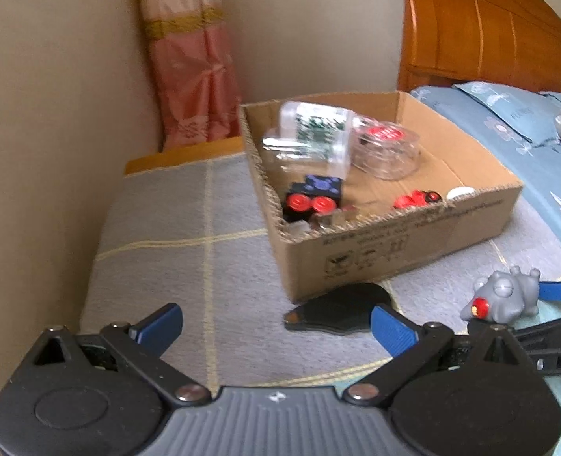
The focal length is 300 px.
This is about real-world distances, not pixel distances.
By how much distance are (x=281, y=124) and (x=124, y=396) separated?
32.2 centimetres

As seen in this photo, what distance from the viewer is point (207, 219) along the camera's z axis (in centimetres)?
30.9

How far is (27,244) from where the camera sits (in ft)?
0.735

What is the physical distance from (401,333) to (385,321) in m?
0.014

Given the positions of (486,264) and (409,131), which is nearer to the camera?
(486,264)

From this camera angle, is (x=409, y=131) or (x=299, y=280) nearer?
(x=299, y=280)

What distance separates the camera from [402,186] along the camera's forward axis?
30.9cm

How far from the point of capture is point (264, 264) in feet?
0.871

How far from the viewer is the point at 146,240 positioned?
288mm

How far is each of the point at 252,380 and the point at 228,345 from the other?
1.36 inches

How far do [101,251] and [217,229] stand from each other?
0.449 feet

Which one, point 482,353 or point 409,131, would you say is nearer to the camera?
point 482,353

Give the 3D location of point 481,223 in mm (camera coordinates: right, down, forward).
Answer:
(194, -6, 235)

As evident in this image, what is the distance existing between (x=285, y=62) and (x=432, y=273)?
3.454 ft

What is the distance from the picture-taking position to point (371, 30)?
963mm

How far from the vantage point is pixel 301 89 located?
3.679ft

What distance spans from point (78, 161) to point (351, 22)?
1093mm

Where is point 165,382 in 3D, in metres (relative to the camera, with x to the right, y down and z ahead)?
(-0.028, 0.038, 0.062)

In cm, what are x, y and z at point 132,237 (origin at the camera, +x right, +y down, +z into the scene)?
(-16.1, 0.9, 29.2)

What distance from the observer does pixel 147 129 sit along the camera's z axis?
700 mm

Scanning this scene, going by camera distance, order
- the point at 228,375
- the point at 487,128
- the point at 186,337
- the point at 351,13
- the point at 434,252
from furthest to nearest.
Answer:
1. the point at 351,13
2. the point at 487,128
3. the point at 434,252
4. the point at 186,337
5. the point at 228,375

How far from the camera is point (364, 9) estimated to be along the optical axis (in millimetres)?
896

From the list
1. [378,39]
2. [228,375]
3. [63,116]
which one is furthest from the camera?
[378,39]
